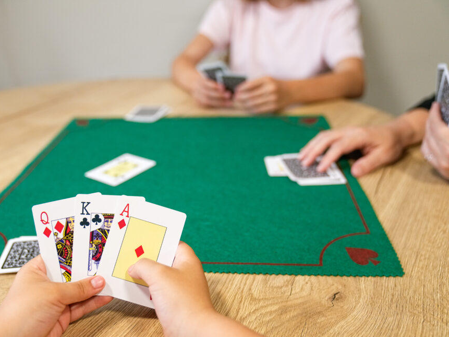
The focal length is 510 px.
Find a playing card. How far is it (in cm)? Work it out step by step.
Position in the image: (136, 245)
Opposite edges: (114, 297), (157, 206)
Apparent size = √((157 - 114)² + (297 - 206)²) = 101 px
Real size ≈ 9.8 cm
Depth = focal length · real size / apparent size = 510 · 9.8 / 101 = 49.5 cm
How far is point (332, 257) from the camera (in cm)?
55.6
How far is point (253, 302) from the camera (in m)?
0.508
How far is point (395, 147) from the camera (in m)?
0.746
